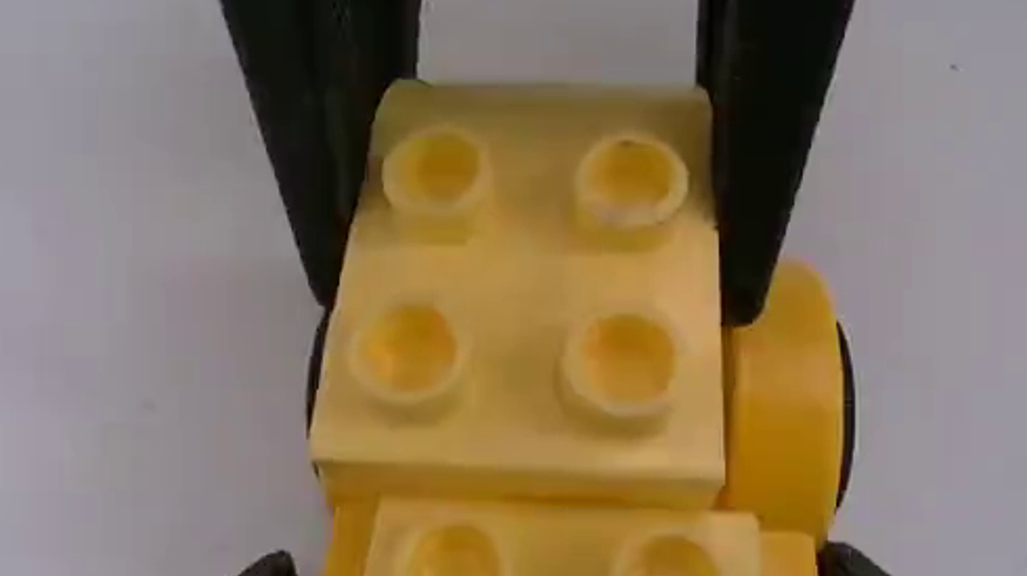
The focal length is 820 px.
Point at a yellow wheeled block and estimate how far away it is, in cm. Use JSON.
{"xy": [522, 346], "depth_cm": 6.7}
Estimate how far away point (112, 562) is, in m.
0.105
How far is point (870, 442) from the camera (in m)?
0.116
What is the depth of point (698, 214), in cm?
7.1
